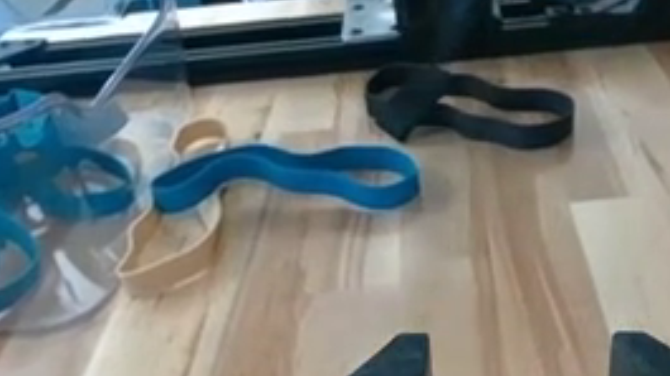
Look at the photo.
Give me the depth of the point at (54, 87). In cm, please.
I'd say 62.9 cm.

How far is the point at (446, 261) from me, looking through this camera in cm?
I'd estimate 38.5 cm.

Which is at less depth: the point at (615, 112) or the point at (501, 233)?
The point at (501, 233).

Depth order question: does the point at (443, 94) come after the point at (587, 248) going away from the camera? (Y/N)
Y.

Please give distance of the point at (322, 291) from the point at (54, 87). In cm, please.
approx 33.6 cm

